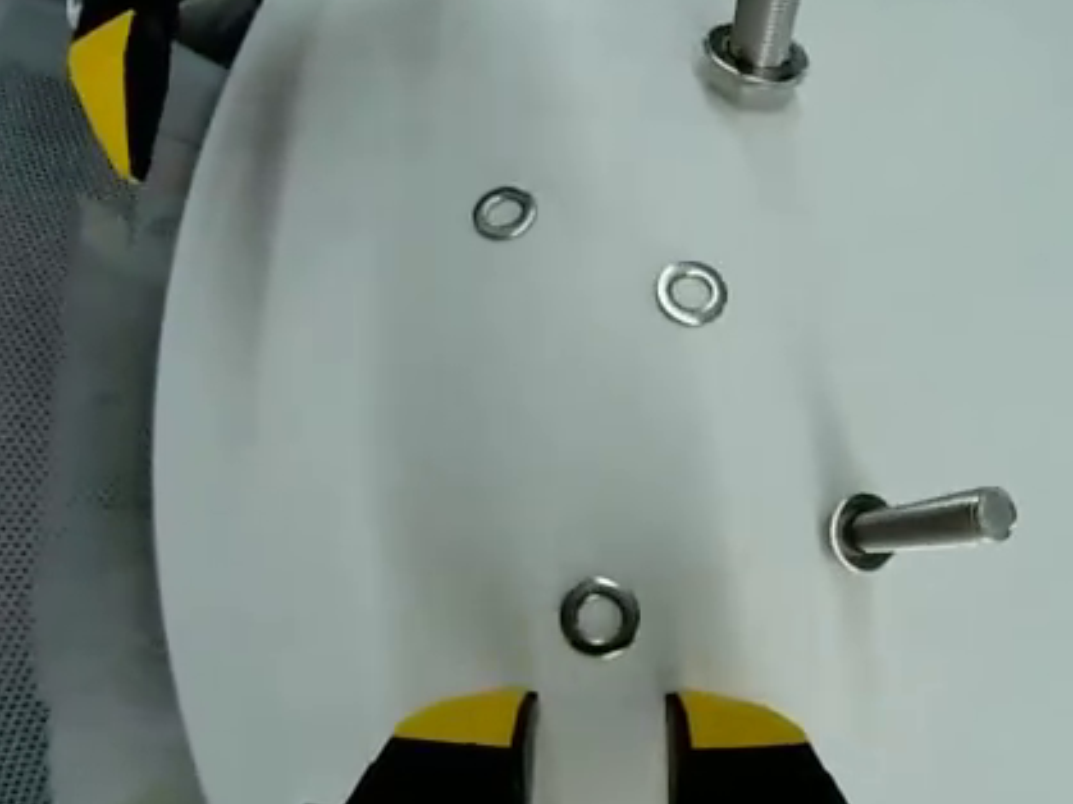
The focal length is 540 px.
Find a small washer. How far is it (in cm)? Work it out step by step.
Pixel: (697, 272)
Edges: (656, 294), (726, 294)
Size in pixels = 726 − 656 = 70 px
Actual size ≈ 1.9 cm
Depth = focal length × actual size ÷ size in pixels = 540 × 1.9 ÷ 70 = 14.7 cm
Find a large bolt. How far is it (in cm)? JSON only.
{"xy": [754, 62], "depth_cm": 13.6}
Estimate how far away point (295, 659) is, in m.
0.134
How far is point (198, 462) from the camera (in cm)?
14.8
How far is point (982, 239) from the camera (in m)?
0.137
